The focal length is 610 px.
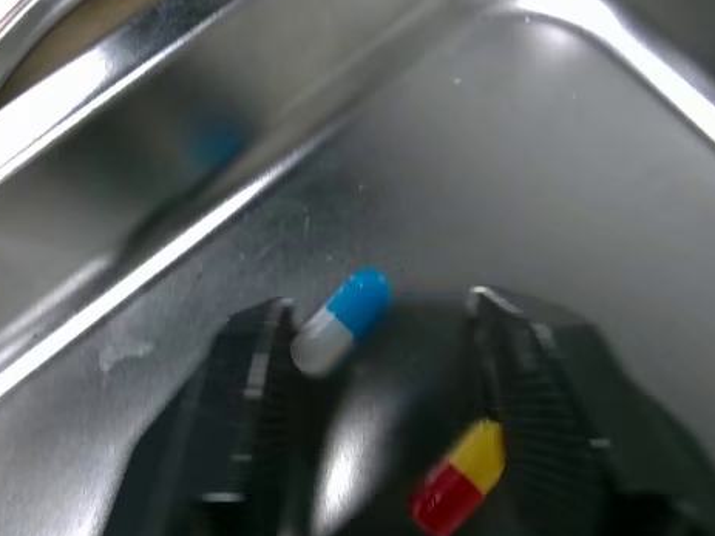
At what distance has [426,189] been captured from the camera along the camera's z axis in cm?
11.4

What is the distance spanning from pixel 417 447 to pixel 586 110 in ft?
0.23

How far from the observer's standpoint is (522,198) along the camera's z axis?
0.11 m

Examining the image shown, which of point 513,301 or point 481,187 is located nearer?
point 513,301

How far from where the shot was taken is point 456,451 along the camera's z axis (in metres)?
0.10

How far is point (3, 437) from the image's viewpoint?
4.03 inches

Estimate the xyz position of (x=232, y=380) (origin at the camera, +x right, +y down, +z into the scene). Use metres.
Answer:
(-0.015, 0.014, 0.073)

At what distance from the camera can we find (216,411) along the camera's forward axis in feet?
0.22

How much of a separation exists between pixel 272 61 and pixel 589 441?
3.15 inches

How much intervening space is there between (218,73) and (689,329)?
0.09 metres

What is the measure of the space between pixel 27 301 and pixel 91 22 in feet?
0.21

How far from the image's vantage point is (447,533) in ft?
0.31

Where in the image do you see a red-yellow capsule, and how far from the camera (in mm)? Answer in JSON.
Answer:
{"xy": [456, 478], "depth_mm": 96}

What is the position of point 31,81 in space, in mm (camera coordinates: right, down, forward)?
(-71, -40, 127)

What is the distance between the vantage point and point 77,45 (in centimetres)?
12.7

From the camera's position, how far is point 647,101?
115mm

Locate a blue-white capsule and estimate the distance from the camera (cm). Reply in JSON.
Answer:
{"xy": [342, 320], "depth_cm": 10.6}

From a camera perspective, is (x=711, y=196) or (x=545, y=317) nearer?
(x=545, y=317)
